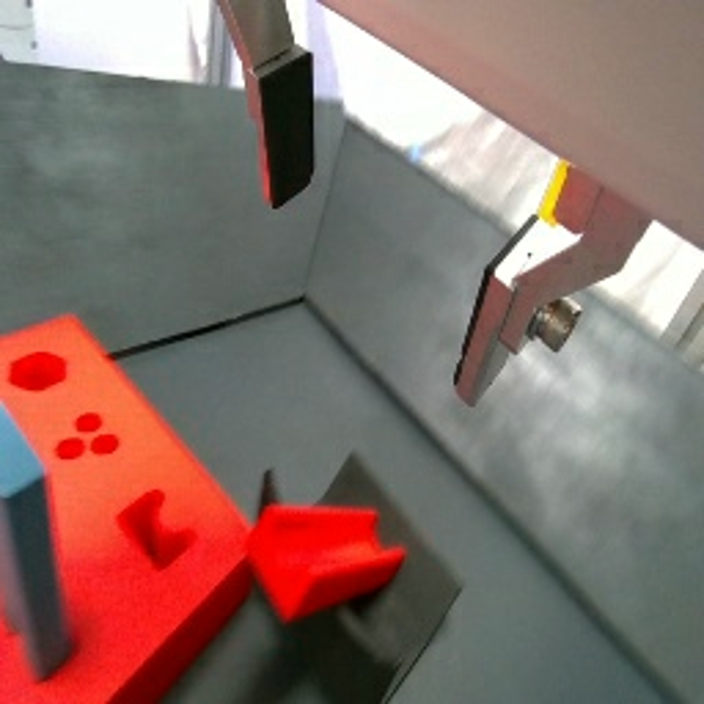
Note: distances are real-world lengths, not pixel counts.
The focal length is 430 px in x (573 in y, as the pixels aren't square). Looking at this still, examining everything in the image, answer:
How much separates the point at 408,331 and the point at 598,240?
38.7cm

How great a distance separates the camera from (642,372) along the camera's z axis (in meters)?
0.420

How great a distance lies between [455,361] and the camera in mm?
478

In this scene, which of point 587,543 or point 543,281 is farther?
point 587,543

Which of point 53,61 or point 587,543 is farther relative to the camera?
point 53,61

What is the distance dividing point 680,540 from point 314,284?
0.430 m

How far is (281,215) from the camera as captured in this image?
1.804ft

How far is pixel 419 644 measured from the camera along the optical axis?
30.8 centimetres

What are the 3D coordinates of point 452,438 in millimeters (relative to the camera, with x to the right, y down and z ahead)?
(115, 66, 454)

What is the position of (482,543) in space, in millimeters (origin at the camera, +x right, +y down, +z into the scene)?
(129, 131, 398)

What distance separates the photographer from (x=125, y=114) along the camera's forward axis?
42.8 cm

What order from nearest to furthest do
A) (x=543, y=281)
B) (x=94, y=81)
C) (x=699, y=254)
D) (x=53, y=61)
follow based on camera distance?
(x=543, y=281), (x=94, y=81), (x=699, y=254), (x=53, y=61)

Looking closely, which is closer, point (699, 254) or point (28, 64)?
point (28, 64)

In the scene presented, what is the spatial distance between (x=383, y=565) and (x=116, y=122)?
1.307ft

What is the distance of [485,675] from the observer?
0.317m

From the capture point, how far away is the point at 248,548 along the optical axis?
22.0 cm

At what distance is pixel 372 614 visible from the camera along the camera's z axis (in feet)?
1.032

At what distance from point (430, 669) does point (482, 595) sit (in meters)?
0.078

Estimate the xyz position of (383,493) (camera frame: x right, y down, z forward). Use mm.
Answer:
(33, 85, 354)

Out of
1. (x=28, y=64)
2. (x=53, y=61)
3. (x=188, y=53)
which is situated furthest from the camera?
(x=188, y=53)

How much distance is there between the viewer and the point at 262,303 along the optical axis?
52.3 cm

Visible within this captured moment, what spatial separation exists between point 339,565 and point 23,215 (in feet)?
1.156

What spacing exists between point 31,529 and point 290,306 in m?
0.414
